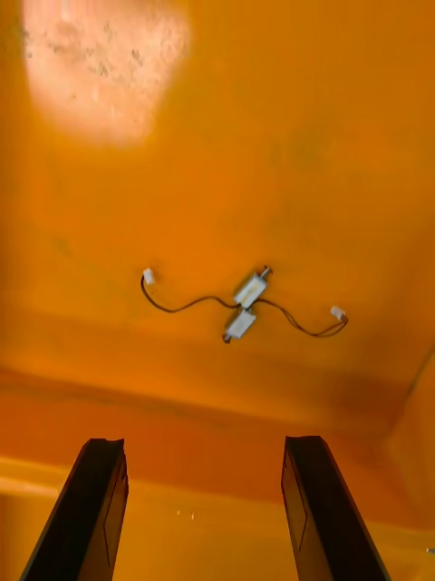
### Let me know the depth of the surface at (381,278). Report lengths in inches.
That's 9 in.

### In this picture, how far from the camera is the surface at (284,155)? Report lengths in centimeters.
Its depth is about 20 cm.

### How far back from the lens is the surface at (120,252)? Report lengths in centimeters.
Somewhere near 22 cm.

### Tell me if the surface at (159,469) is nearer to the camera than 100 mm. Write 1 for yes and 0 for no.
0

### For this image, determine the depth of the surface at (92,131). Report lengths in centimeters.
I'd estimate 19 cm.

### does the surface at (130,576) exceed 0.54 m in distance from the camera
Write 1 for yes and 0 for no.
0

